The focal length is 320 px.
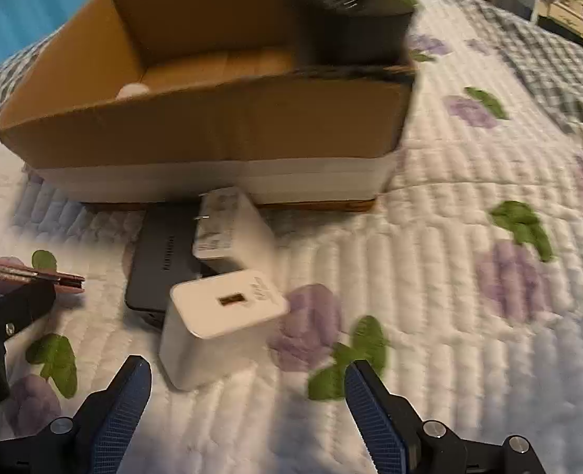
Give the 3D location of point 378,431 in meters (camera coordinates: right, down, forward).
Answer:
(0.027, 0.054, 0.079)

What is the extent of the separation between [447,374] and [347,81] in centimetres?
13.2

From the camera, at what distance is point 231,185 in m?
0.165

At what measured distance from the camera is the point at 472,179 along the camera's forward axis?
17.5 centimetres

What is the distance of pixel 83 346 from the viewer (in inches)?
5.96

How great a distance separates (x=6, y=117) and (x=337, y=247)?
21.7cm

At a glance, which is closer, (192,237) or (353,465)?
(353,465)

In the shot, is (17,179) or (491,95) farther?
(491,95)

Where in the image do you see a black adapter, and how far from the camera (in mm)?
[354, 27], 82 mm

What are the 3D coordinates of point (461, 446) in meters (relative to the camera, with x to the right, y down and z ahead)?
(0.046, 0.050, 0.061)

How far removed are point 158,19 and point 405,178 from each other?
0.255 metres

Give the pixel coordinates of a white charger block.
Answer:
[220, 325]

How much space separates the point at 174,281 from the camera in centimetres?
15.5

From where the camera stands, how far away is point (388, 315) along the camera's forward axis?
154mm

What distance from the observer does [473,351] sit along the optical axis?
0.133 m

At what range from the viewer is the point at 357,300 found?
162mm

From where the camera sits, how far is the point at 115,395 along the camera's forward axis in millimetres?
74

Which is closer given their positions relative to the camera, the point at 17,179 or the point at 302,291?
the point at 302,291

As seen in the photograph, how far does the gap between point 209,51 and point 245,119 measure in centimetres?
21.5
